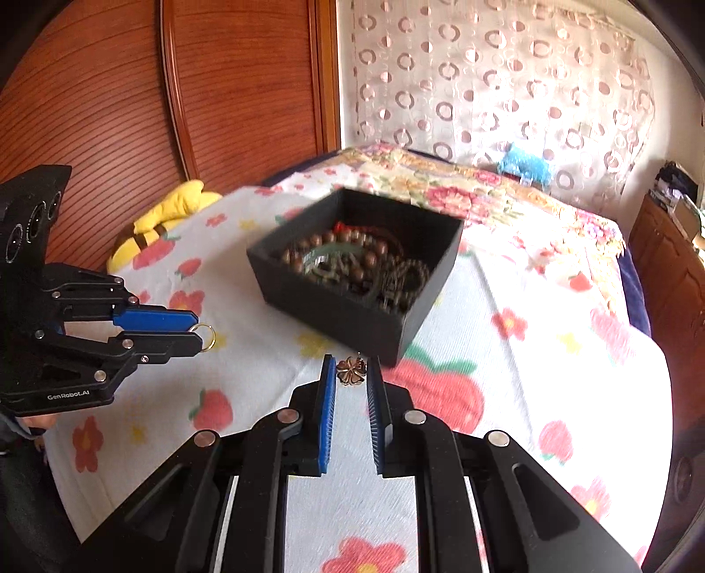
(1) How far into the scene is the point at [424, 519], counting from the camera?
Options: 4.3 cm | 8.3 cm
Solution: 4.3 cm
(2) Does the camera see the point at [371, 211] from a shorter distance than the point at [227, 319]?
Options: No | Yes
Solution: No
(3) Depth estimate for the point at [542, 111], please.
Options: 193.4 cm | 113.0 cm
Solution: 113.0 cm
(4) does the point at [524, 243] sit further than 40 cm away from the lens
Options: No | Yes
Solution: Yes
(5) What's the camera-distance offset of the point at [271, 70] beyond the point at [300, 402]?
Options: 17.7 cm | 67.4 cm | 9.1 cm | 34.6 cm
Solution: 67.4 cm
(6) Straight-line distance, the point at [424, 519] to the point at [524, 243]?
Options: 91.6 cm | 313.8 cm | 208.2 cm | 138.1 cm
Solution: 91.6 cm
